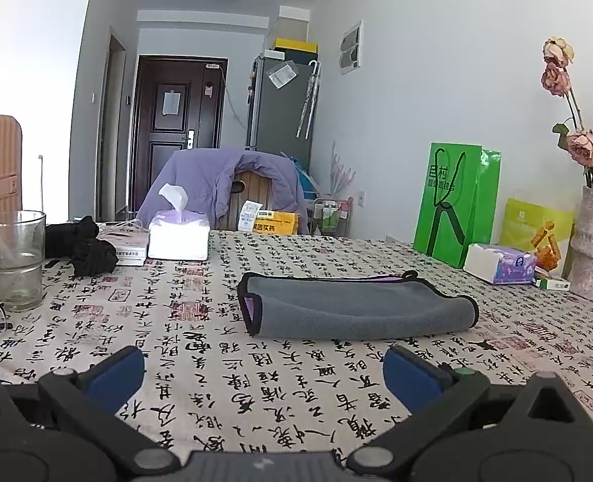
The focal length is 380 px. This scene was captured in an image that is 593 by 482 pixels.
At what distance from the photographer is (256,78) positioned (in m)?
3.158

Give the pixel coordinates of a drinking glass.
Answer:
[14,259]

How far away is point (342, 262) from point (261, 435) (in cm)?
50.3

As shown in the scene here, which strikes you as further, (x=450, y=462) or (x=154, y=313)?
(x=154, y=313)

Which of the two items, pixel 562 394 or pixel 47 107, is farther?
pixel 47 107

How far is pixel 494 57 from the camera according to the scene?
1088 mm

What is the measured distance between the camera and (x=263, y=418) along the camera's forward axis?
262mm

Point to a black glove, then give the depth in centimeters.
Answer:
(86, 247), 48.5 centimeters

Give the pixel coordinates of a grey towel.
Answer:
[357, 308]

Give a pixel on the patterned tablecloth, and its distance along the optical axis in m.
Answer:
[216, 375], 0.311 m

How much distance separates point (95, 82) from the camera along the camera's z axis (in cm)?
283.0

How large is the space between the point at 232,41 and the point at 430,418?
5279 millimetres

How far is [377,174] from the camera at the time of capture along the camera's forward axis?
208.5 cm

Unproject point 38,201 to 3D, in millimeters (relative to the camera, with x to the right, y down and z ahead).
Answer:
(-2023, -335, 2456)

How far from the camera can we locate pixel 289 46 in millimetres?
3217

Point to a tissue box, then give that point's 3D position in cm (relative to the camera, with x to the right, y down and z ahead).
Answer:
(179, 239), at (-19.3, -0.3, 60.2)

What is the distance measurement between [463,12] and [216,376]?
1592 millimetres

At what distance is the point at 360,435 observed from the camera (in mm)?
254

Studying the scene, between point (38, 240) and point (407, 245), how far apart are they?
837mm

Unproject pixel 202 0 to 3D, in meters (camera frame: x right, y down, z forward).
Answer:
(-1.049, -2.885, 3.713)

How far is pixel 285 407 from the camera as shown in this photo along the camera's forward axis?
0.917 feet

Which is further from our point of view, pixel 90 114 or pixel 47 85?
pixel 90 114
